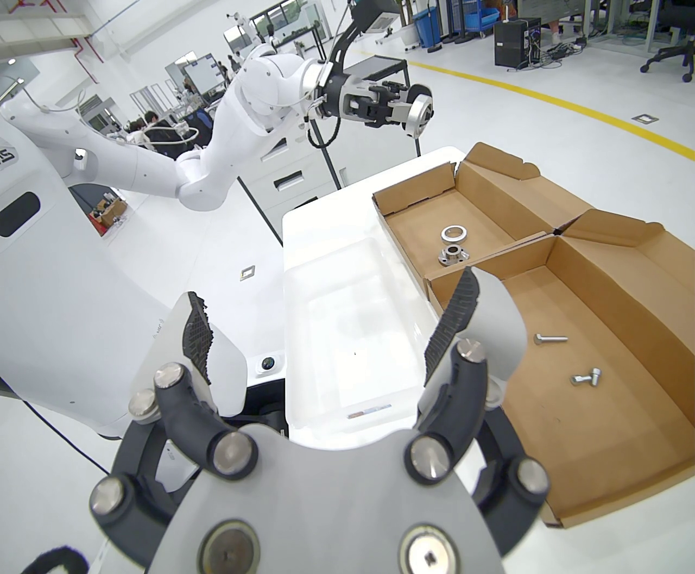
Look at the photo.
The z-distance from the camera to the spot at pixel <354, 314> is 51.4 cm.
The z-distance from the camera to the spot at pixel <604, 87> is 194.0 cm.
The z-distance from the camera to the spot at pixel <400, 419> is 36.5 cm.
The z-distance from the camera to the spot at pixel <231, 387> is 49.8 cm.
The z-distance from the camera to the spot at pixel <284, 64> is 37.0 cm.
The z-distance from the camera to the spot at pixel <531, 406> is 31.4 cm.
